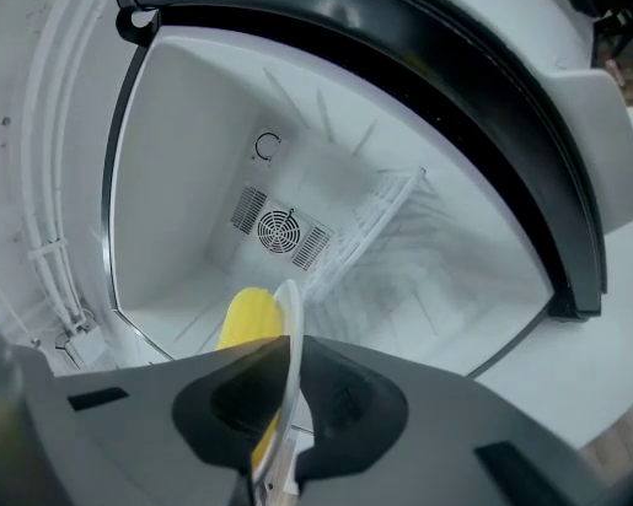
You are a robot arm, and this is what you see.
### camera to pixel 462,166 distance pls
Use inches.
3.4 inches from the camera.

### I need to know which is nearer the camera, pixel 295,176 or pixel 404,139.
Pixel 404,139 is closest.

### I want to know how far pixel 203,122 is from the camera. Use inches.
It's about 6.6 inches away.

